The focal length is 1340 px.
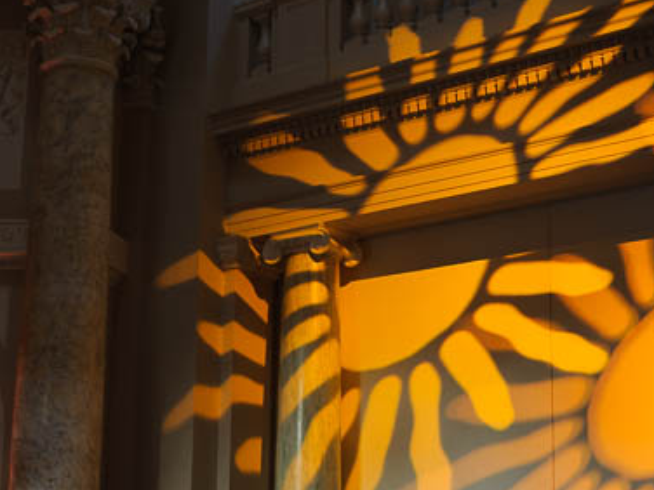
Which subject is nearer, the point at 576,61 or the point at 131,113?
the point at 576,61

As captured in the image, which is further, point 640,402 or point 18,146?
point 18,146

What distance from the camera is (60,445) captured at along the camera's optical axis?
9123mm

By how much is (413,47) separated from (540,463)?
306cm

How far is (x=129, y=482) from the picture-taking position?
32.2ft

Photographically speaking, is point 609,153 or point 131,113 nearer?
point 609,153

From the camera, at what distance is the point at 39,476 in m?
9.08

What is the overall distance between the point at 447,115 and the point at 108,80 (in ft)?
8.35

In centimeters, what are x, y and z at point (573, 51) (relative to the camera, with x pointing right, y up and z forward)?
(160, 126, 892)

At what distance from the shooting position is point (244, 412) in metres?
9.96

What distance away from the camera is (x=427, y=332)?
10003 millimetres

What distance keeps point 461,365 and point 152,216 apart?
8.74ft

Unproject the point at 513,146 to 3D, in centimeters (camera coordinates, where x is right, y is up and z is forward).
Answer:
(126, 66, 921)

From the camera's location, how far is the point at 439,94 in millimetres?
9529

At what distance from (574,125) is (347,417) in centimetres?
283

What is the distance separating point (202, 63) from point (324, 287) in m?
2.03

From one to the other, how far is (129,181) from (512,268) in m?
3.06

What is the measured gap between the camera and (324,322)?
997 centimetres

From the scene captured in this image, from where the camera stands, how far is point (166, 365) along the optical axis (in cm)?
993

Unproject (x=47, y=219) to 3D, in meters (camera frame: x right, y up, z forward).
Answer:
(-2.02, 0.18, 9.63)

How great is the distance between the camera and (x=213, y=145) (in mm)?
10440
